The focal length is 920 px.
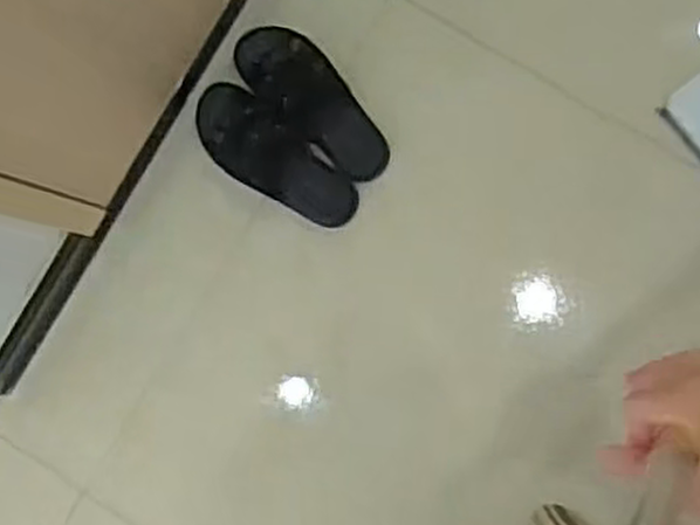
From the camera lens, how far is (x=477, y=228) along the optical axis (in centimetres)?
118.6

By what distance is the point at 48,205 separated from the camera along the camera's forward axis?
113.7 centimetres

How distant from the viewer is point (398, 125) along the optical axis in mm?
1209

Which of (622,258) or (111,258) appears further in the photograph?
(111,258)

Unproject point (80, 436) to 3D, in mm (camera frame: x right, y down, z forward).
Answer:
(-370, 239, 1259)

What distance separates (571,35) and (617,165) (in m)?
0.22

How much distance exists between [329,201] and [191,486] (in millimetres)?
440

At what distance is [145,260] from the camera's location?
1272 millimetres

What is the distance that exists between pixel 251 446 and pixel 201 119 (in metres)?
0.45

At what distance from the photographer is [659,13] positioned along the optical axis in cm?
121.0

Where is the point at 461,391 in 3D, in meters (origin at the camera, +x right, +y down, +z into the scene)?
(0.144, 0.166, 1.181)

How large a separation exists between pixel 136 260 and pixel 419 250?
39.0 centimetres

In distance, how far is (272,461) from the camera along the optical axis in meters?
1.26

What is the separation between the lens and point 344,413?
4.058 ft

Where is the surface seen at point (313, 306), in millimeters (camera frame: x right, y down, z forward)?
(-50, 61, 1256)

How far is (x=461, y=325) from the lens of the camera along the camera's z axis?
118.9cm

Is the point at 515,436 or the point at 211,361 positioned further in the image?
the point at 211,361

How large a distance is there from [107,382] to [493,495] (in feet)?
1.78

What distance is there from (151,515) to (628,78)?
880 mm

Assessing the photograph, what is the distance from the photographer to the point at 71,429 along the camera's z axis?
4.133ft

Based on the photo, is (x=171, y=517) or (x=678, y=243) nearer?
(x=678, y=243)
